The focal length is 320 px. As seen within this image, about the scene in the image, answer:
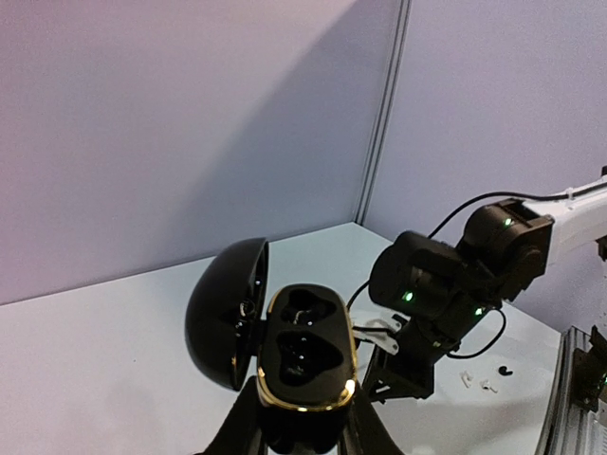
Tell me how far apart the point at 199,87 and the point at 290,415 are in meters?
0.56

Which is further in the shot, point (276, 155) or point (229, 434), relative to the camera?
point (276, 155)

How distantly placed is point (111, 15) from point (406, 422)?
0.72 m

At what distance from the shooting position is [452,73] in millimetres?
748

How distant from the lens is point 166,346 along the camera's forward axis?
1.379ft

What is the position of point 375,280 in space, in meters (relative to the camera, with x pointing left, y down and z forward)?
(-0.068, 0.053, 0.289)

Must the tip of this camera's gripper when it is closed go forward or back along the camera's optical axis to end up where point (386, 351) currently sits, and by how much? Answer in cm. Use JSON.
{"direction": "forward", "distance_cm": 22.9}

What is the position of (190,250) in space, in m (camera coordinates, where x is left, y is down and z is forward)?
(0.228, 0.058, 0.636)

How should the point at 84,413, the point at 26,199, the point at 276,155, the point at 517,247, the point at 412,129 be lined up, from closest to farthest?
the point at 517,247 → the point at 84,413 → the point at 26,199 → the point at 276,155 → the point at 412,129

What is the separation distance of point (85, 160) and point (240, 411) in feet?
1.63

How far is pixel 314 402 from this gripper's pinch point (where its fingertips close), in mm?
35

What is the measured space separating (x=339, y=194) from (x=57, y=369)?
800 millimetres

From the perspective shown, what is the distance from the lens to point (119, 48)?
0.39 metres

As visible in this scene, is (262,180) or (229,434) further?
(262,180)

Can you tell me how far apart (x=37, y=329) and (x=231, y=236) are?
1.463ft

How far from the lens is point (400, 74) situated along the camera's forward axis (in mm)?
861

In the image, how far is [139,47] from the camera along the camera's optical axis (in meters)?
0.41

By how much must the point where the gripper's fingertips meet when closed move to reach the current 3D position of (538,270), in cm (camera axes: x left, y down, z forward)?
(-21.5, -0.9, 14.4)

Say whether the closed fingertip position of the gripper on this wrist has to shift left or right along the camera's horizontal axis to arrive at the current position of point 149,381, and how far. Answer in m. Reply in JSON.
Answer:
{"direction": "left", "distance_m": 0.199}

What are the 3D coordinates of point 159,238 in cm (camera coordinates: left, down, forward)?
(26.9, 3.1, 57.5)

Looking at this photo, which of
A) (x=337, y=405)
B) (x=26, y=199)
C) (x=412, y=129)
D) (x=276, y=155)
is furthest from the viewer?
(x=412, y=129)

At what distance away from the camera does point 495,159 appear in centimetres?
71.6

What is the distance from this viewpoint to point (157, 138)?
49.7 centimetres

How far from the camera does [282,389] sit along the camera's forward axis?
0.06 meters

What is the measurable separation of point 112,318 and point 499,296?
1.712 ft

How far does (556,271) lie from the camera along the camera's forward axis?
63.5cm

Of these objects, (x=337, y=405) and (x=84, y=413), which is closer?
(x=337, y=405)
